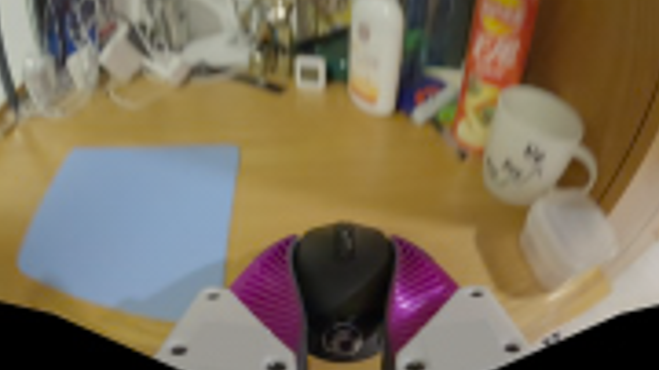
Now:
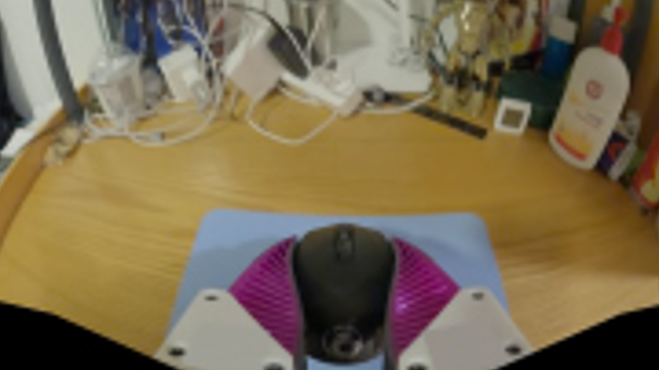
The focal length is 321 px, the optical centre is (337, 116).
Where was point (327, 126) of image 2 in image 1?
[163, 95]
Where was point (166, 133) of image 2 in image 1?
[65, 109]
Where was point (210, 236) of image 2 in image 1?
[68, 164]
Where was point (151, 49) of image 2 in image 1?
[65, 51]
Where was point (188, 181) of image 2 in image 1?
[68, 136]
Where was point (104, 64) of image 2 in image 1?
[31, 62]
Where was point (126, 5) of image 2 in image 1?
[47, 19]
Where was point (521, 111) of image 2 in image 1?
[316, 67]
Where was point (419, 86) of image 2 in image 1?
[240, 58]
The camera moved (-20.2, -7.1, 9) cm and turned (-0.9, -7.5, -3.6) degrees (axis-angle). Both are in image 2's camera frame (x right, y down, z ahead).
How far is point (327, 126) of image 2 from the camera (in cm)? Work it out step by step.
Same point in image 1: (163, 95)
Lens distortion: too large to triangulate
Estimated depth: about 39.8 cm
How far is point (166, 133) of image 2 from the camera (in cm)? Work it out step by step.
Same point in image 1: (65, 109)
Lens distortion: too large to triangulate
Estimated depth: about 39.0 cm
